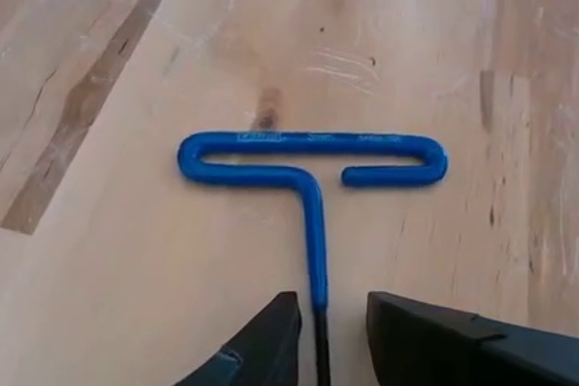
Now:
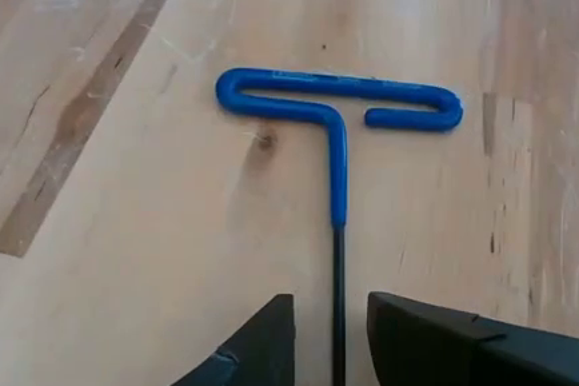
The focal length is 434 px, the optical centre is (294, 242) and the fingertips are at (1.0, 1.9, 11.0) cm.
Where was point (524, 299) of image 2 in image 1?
[525, 267]
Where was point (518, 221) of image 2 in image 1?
[517, 193]
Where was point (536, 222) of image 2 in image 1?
[536, 193]
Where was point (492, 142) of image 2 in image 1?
[491, 119]
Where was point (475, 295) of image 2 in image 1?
[475, 264]
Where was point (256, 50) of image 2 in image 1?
[256, 34]
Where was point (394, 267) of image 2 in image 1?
[394, 237]
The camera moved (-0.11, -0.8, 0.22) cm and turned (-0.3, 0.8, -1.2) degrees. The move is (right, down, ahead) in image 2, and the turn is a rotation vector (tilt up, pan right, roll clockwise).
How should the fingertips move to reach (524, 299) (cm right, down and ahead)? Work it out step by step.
In image 1: (525, 267)
Lens distortion: small
Without the rotation = (525, 267) rotated by (0.3, -0.8, 1.2) degrees = (517, 269)
Shift in y = 269 − 299 = -30 px
Pixels from centre = 269 − 242 = 27 px
Depth = (focal length × move down − pixels from centre × move ahead) ÷ shift = (434 × (-0.8) − 27 × 0.22) ÷ (-30) = (-347.2 − 5.94) ÷ (-30) = -353.14 ÷ (-30) = 11.8 cm
Right of the camera = (x − centre x) × depth ÷ focal length = (524 − 294) × 11.8 ÷ 434 = 6.3 cm
Down from the camera = (y − centre y) × depth ÷ focal length = (299 − 242) × 11.8 ÷ 434 = 1.5 cm
From the fingertips = (right, down, depth) − fingertips = (6.3, 1.5, 11.8) − (1.0, 1.9, 11.0) = (5.3, -0.4, 0.8) cm
If I closed now, would that point be between the fingertips? no
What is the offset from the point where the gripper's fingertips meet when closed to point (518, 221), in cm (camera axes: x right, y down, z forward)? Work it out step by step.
In image 1: (517, 193)
Lens distortion: small
Without the rotation = (517, 193) rotated by (0.3, -0.8, 1.2) degrees = (511, 196)
Shift in y = 196 − 221 = -25 px
Pixels from centre = 196 − 242 = -46 px
Depth = (focal length × move down − pixels from centre × move ahead) ÷ shift = (434 × (-0.8) − (-46) × 0.22) ÷ (-25) = (-347.2 − (-10.12)) ÷ (-25) = -337.08 ÷ (-25) = 13.5 cm
Right of the camera = (x − centre x) × depth ÷ focal length = (518 − 294) × 13.5 ÷ 434 = 7.0 cm
Down from the camera = (y − centre y) × depth ÷ focal length = (221 − 242) × 13.5 ÷ 434 = -0.7 cm
From the fingertips = (right, down, depth) − fingertips = (7.0, -0.7, 13.5) − (1.0, 1.9, 11.0) = (6.0, -2.6, 2.5) cm
If I closed now, would that point be between the fingertips? no
